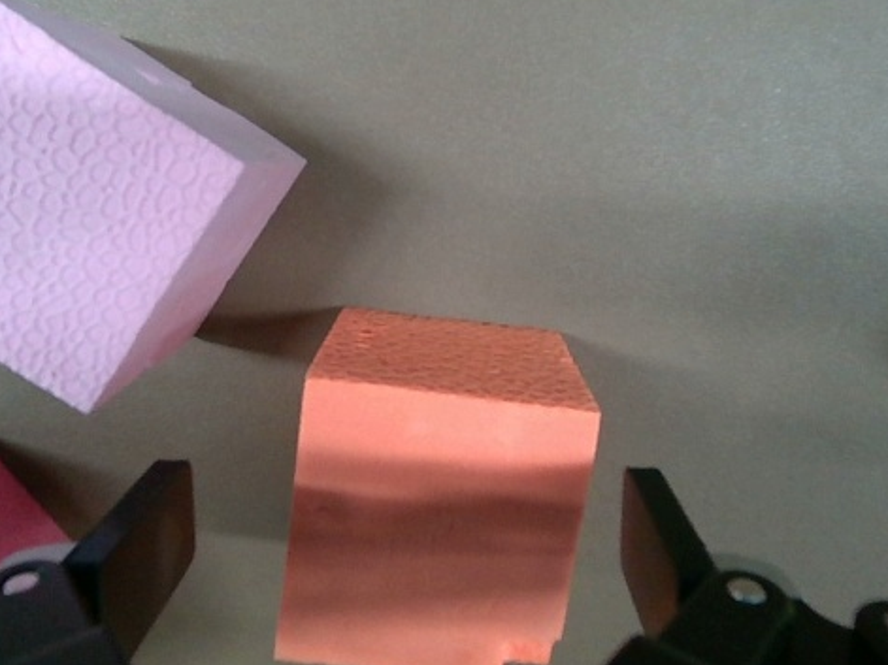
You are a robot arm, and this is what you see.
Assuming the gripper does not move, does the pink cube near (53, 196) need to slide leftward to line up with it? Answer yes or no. no
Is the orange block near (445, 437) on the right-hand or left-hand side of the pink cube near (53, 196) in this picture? right
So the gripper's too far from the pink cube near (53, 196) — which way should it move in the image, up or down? up
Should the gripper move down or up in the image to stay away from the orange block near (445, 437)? down
